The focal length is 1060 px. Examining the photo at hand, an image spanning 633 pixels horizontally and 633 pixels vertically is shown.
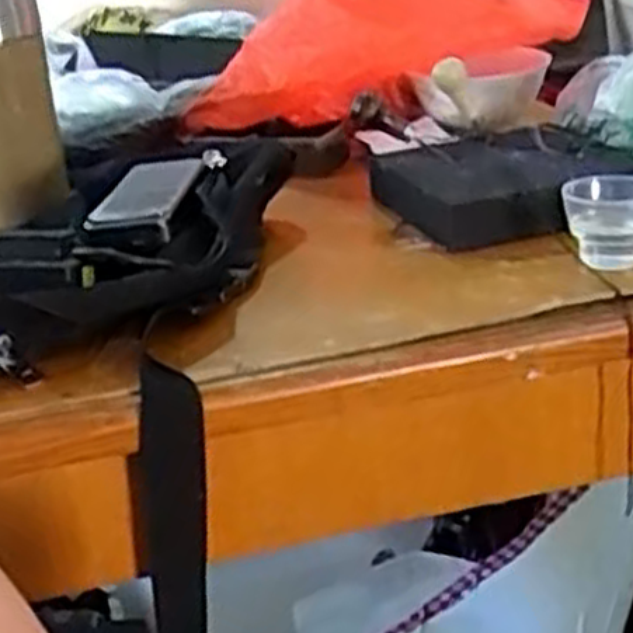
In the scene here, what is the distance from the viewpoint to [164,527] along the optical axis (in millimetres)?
553

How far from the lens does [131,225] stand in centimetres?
61.8

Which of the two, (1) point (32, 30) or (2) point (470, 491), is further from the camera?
(1) point (32, 30)

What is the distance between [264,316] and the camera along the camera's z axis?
1.956ft

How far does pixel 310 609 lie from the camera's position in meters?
1.165

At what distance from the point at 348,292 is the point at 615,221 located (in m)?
0.157

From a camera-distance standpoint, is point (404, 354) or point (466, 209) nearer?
point (404, 354)

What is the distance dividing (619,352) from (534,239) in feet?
0.344

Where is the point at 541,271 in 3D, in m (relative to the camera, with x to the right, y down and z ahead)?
(0.129, -0.026, 0.606)

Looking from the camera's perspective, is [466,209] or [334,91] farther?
[334,91]

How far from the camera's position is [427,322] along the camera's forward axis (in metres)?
0.565

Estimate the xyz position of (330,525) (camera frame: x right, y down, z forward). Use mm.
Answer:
(8, 118, 596)

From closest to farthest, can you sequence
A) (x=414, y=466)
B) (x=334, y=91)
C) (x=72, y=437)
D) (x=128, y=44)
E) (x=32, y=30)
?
(x=72, y=437) < (x=414, y=466) < (x=32, y=30) < (x=334, y=91) < (x=128, y=44)

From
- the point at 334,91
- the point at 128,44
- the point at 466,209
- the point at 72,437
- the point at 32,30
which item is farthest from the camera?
the point at 128,44

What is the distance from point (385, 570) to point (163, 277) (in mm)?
654

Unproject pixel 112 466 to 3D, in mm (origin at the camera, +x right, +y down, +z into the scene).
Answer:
(-104, 77, 538)

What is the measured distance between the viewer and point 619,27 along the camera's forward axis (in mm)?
1160

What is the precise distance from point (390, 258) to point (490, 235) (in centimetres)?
6.4

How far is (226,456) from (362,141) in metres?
0.382

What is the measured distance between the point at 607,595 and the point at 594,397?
0.482 m

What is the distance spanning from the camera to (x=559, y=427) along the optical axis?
59.8 centimetres

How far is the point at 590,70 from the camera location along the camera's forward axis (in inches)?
30.62

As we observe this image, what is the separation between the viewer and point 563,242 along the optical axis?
0.622 m
